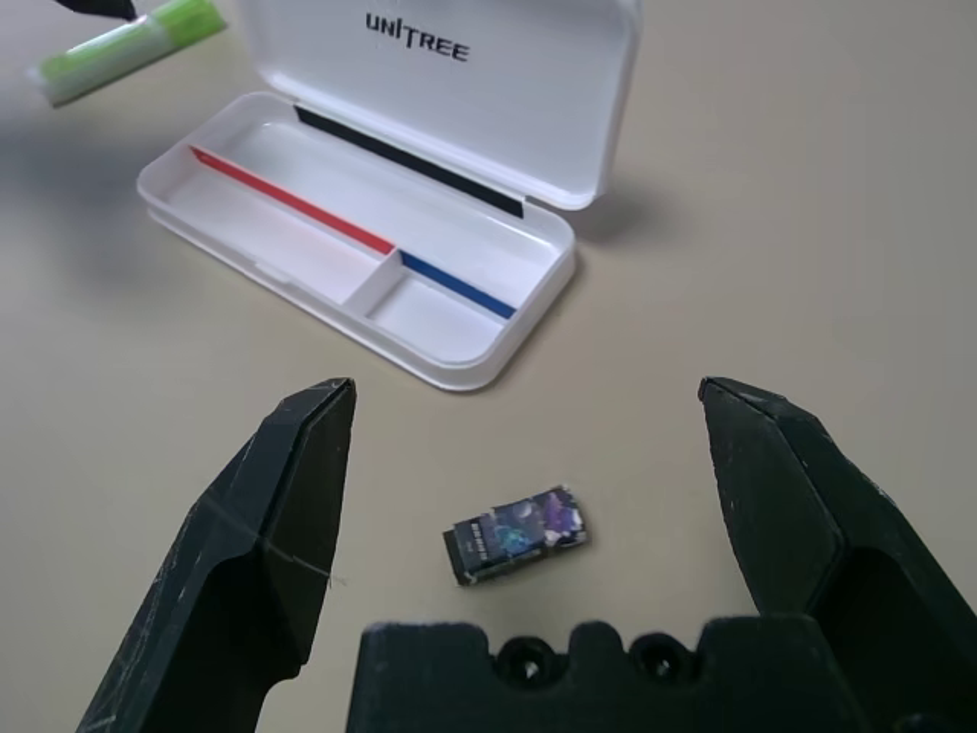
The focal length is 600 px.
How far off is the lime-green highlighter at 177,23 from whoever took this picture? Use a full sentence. The distance from the camera to the lime-green highlighter at 177,23 is 36.0 centimetres.
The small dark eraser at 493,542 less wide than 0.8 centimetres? no
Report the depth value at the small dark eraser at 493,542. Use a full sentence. The camera sees the small dark eraser at 493,542 at a depth of 18.3 centimetres.
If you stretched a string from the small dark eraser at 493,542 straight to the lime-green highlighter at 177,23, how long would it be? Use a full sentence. Measured in 3D, the distance from the small dark eraser at 493,542 to the lime-green highlighter at 177,23 is 36.6 centimetres.
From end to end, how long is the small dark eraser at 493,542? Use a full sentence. In real life, the small dark eraser at 493,542 is about 4.2 centimetres long.
